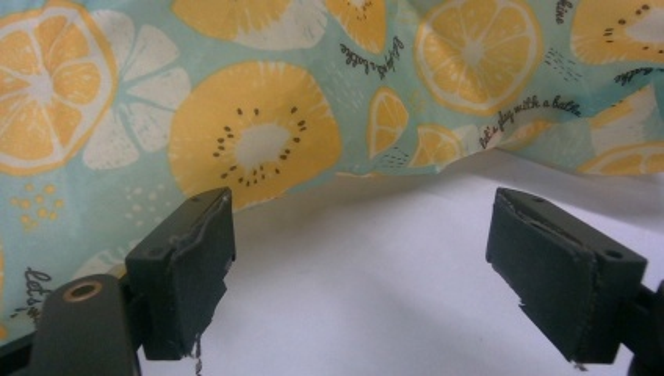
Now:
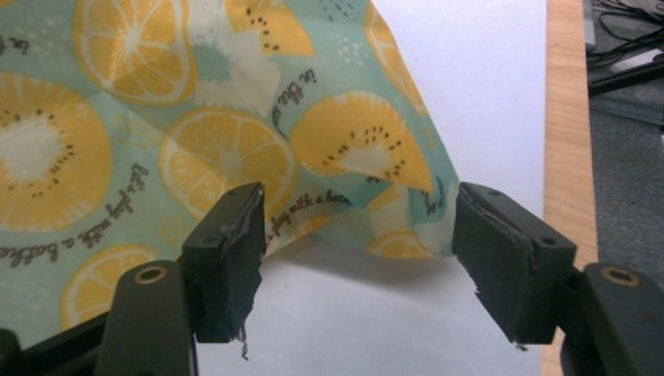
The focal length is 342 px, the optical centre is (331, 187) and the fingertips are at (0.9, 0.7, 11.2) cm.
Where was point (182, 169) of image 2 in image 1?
[433, 48]
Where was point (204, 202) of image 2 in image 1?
[447, 81]
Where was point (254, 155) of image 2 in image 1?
[496, 48]
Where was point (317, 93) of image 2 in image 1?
out of view
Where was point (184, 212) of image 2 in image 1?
[424, 89]
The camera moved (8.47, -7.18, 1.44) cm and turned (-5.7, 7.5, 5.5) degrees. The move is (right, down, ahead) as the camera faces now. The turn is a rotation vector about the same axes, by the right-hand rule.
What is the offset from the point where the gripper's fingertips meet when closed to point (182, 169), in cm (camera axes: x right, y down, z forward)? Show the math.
Same point in image 1: (433, 48)
Lens distortion: small
Corrected for the turn = (433, 48) rotated by (5.7, -7.5, -5.5) degrees = (374, 4)
Parallax in x = 374 - 182 = 192 px
Pixels from centre = 374 - 331 = 43 px
Depth = (focal length * move right - pixels from centre * move ahead) / parallax = (342 * 8.47 - 43 * 1.44) / 192 = (2896.74 - 61.92) / 192 = 2834.82 / 192 = 14.8 cm
Right of the camera = (x - centre x) * depth / focal length = (182 - 331) * 14.8 / 342 = -6.4 cm
Down from the camera = (y - centre y) * depth / focal length = (169 - 187) * 14.8 / 342 = -0.8 cm
From the fingertips = (right, down, depth) - fingertips = (-6.4, -0.8, 14.8) - (0.9, 0.7, 11.2) = (-7.3, -1.5, 3.6) cm
Would closing now pinch that exact spot? no
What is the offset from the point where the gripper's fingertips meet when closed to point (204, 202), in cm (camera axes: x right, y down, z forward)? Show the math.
Same point in image 1: (447, 81)
Lens distortion: small
Corrected for the turn = (447, 81) rotated by (5.7, -7.5, -5.5) degrees = (390, 38)
Parallax in x = 390 - 204 = 186 px
Pixels from centre = 390 - 331 = 59 px
Depth = (focal length * move right - pixels from centre * move ahead) / parallax = (342 * 8.47 - 59 * 1.44) / 186 = (2896.74 - 84.96) / 186 = 2811.78 / 186 = 15.1 cm
Right of the camera = (x - centre x) * depth / focal length = (204 - 331) * 15.1 / 342 = -5.6 cm
Down from the camera = (y - centre y) * depth / focal length = (202 - 187) * 15.1 / 342 = 0.7 cm
From the fingertips = (right, down, depth) - fingertips = (-5.6, 0.7, 15.1) - (0.9, 0.7, 11.2) = (-6.5, 0.0, 3.9) cm
Would closing now pinch that exact spot? no
